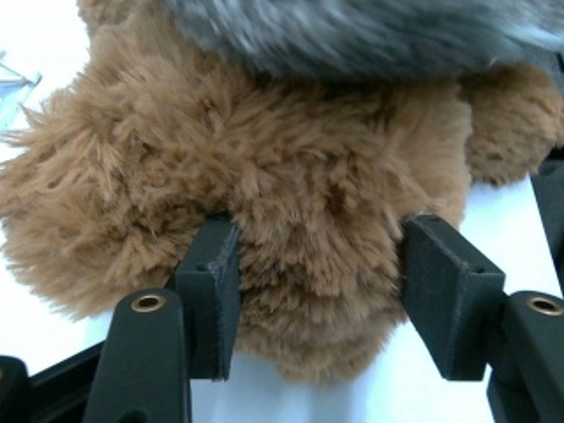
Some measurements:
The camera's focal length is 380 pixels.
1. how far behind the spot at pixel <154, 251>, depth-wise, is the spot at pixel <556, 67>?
Seen from the camera, the spot at pixel <556, 67> lies further off than the spot at pixel <154, 251> by about 100.2 centimeters.
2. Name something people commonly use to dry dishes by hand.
People commonly use a tea towel to dry dishes by hand.
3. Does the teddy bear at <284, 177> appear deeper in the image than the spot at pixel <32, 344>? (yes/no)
no
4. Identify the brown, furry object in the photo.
It looks like a soft plush toy, perhaps a teddy bear.
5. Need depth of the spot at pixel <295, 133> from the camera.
Seen from the camera, the spot at pixel <295, 133> lies at a depth of 8.5 centimeters.
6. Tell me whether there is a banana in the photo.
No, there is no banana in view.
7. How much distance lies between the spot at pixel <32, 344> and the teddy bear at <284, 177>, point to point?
As the crow flies, the spot at pixel <32, 344> to the teddy bear at <284, 177> is 16.5 centimeters.
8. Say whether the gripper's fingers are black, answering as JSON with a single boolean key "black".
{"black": true}
